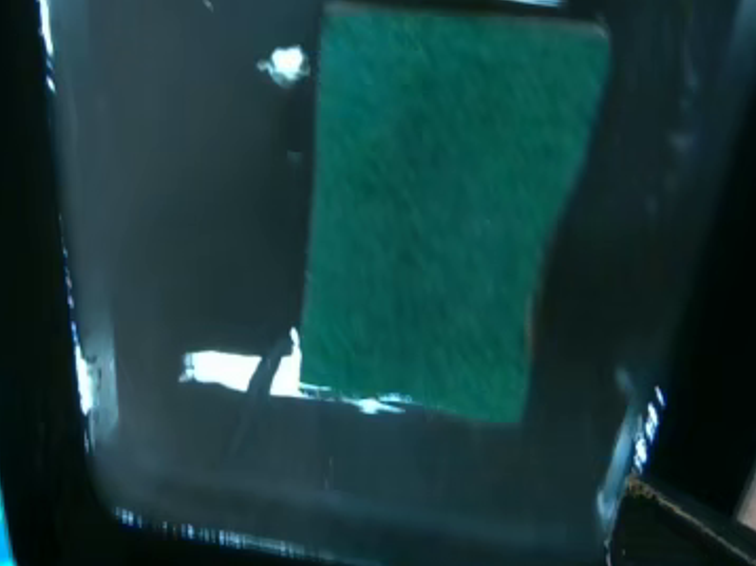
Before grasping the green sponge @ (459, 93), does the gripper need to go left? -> No.
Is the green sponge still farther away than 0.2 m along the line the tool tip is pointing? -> No.
